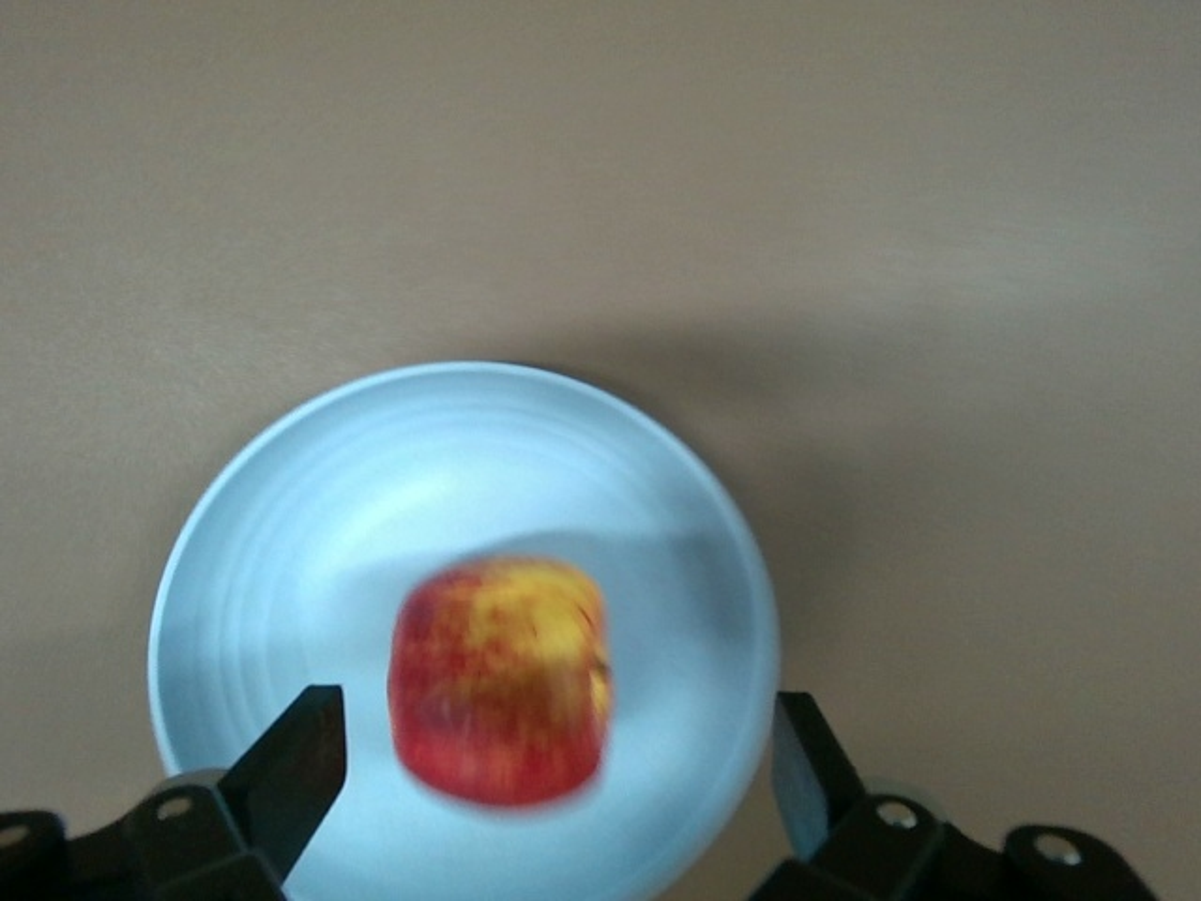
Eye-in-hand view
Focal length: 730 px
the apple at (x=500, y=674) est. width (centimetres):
7
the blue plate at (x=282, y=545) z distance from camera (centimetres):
24
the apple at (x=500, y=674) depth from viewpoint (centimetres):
21
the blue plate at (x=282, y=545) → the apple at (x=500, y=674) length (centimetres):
9
